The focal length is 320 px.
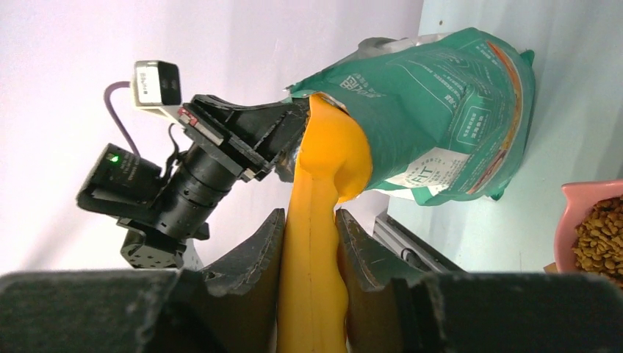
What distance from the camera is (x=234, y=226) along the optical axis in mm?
834

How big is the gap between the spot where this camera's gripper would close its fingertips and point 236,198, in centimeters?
69.9

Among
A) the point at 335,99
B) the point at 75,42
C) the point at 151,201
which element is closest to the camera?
the point at 335,99

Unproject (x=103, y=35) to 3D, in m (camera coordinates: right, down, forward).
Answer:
(-0.452, -0.305, 0.670)

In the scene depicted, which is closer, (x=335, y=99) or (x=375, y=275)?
(x=375, y=275)

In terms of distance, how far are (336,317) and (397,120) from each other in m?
0.168

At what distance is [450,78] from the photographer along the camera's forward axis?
0.245 m

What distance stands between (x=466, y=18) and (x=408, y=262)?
48.6 cm

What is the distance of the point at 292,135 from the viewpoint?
31.5 centimetres

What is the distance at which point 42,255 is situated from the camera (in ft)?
2.417

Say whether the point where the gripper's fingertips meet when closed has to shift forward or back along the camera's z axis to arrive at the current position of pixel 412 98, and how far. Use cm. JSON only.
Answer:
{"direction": "forward", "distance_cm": 9.1}

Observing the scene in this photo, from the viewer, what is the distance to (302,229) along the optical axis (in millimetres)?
118

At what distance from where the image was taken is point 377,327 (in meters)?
0.056

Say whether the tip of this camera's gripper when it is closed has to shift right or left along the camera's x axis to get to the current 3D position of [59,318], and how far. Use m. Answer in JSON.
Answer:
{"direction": "left", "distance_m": 0.025}

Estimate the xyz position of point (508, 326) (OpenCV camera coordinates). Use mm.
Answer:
(19, 15, 31)

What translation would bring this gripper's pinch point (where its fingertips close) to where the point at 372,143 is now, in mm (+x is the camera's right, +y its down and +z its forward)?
(40, -40, 61)

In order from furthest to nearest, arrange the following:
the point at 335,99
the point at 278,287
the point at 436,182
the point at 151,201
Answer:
the point at 151,201 → the point at 436,182 → the point at 335,99 → the point at 278,287

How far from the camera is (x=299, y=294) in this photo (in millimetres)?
96

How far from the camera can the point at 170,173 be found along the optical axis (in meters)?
0.330

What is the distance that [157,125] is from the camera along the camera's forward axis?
721 millimetres

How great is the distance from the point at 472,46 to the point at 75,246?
89.9 cm

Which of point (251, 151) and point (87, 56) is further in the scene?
point (87, 56)

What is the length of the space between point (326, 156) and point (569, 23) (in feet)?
1.344

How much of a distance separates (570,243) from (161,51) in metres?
0.796

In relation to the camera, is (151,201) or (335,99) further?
(151,201)

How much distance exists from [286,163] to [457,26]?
504 millimetres

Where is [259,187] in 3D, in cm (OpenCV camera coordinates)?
(-14.1, 2.4, 82.4)
